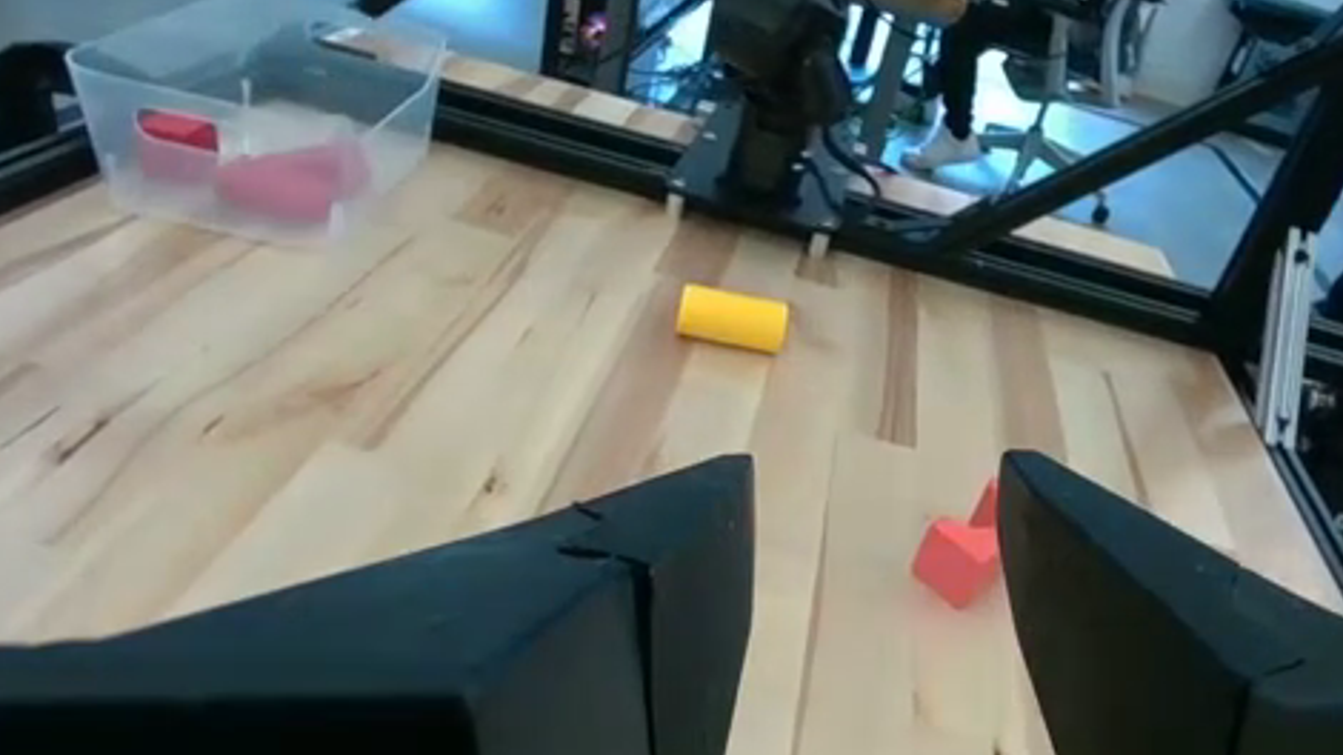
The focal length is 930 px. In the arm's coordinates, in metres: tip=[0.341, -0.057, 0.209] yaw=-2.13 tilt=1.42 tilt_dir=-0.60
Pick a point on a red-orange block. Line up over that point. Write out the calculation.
Red-orange block: pixel (955, 559)
Going straight down, the gripper lands: below the picture
Error right in the picture ≈ 0.111 m
Error up in the picture ≈ 0.218 m
Picture right, in the arm's axes = (cos(yaw), sin(yaw)) = (cos(-2.13), sin(-2.13)) = (-0.531, -0.848)
Picture up, in the arm's axes = (-sin(yaw), cos(yaw)) = (0.848, -0.531)
Move = error right · picture right + error up · picture up = 0.111 · (-0.531, -0.848) + 0.218 · (0.848, -0.531) = (0.126, -0.210) m
Target = tip + move = (0.341, -0.057) + (0.126, -0.210) = (0.467, -0.267) m
Length of the move = √(0.126² + (-0.210)²) = 0.245 m
Lined up before the move (within 0.02 m)? 0.245 ≥ 0.02, so no
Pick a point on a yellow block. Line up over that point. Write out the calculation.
Yellow block: pixel (735, 318)
Going straight down, the gripper lands: below the picture
Error right in the picture ≈ 0.003 m
Error up in the picture ≈ 0.378 m
Picture right, in the arm's axes = (cos(yaw), sin(yaw)) = (cos(-2.13), sin(-2.13)) = (-0.531, -0.848)
Picture up, in the arm's axes = (-sin(yaw), cos(yaw)) = (0.848, -0.531)
Move = error right · picture right + error up · picture up = 0.003 · (-0.531, -0.848) + 0.378 · (0.848, -0.531) = (0.319, -0.203) m
Target = tip + move = (0.341, -0.057) + (0.319, -0.203) = (0.660, -0.260) m
Length of the move = √(0.319² + (-0.203)²) = 0.378 m
Lined up before the move (within 0.02 m)? 0.378 ≥ 0.02, so no
